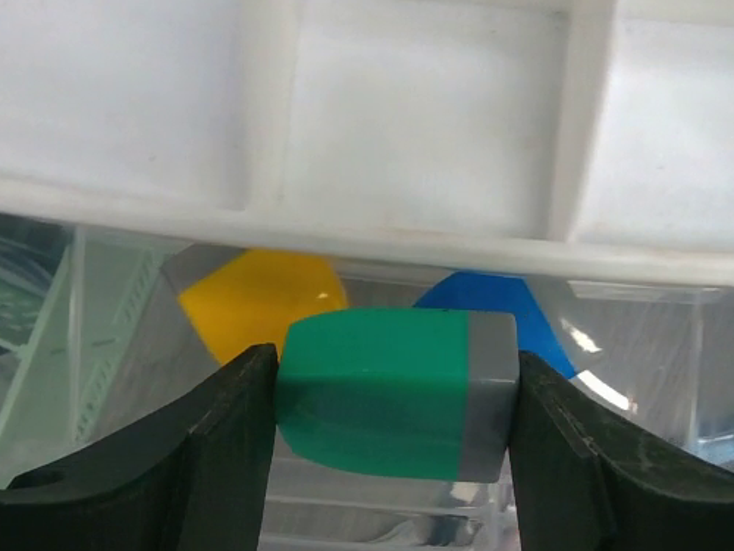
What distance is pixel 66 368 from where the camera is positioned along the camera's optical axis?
30.6cm

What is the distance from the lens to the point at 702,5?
0.417 ft

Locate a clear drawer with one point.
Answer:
(684, 366)

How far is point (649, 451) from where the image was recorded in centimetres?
8.2

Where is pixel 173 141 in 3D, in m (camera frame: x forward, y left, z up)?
(0.143, 0.043, 0.030)

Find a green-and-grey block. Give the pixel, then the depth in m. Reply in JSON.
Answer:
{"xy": [379, 404], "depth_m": 0.129}

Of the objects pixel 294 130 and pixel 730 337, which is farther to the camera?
pixel 730 337

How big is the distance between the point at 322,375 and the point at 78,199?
5.9 centimetres

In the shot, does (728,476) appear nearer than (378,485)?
Yes

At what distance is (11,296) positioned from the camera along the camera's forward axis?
28.0 centimetres

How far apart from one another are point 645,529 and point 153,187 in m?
0.120

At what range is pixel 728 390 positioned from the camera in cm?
32.9

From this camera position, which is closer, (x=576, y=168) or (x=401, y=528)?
(x=576, y=168)

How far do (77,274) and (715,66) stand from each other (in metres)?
0.255

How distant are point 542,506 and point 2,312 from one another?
0.258m

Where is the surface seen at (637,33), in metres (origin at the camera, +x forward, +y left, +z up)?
(0.133, -0.058, 0.052)

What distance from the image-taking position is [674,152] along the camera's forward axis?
0.132 metres

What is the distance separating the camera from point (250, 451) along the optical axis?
12.1 cm

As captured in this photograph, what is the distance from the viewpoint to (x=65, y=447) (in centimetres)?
33.8
